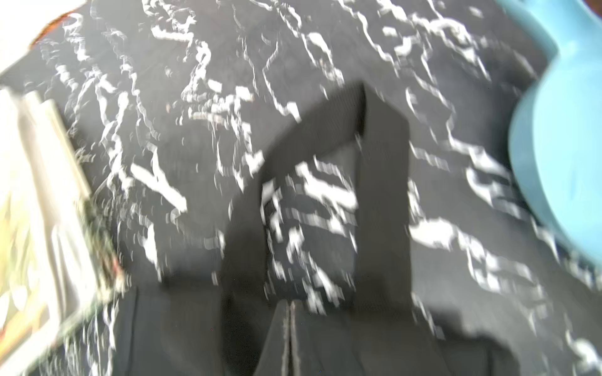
Prompt: distance camera the strap seen at (381, 163)
Tell me briefly.
Response: That's 16.8 cm.

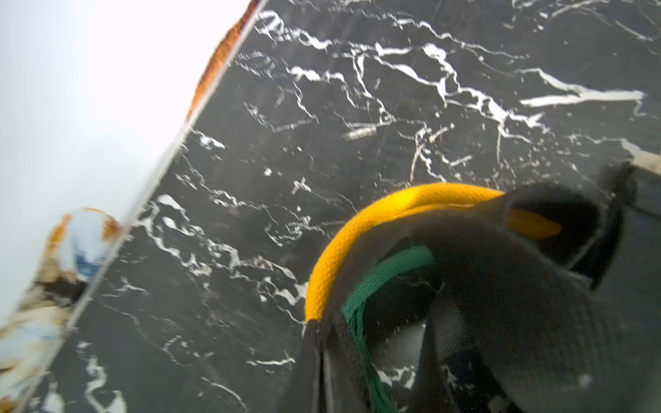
Prompt: distance camera the point at (354, 113)
Tell me briefly.
Response: That's 20.3 cm.

